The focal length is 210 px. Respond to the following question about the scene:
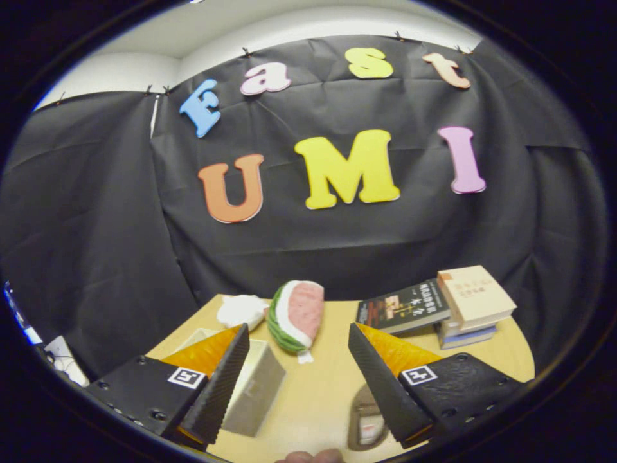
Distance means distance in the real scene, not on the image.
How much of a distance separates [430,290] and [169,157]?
133.3 centimetres

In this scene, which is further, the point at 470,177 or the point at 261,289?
the point at 261,289

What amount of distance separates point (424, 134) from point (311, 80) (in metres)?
0.530

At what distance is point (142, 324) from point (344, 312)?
3.402ft

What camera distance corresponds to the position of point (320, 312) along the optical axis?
0.567 meters

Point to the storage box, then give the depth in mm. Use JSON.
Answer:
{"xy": [253, 386], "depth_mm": 247}

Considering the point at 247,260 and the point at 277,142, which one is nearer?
the point at 277,142

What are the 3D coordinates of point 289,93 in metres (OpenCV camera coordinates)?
(-0.076, -0.672, 0.684)

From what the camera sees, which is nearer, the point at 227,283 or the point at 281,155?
the point at 281,155

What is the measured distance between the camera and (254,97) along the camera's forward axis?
0.721m

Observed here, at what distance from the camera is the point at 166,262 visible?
93.5cm

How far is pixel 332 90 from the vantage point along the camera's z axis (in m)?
0.645

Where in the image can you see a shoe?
[367, 418]

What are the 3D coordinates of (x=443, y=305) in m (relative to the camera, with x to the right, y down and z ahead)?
(0.332, 0.205, 0.394)

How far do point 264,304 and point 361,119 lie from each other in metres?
0.842

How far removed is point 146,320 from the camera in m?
0.741

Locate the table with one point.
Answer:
(324,392)

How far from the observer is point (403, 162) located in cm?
66.3

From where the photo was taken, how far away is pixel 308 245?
2.686 ft

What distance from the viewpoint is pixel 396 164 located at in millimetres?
673
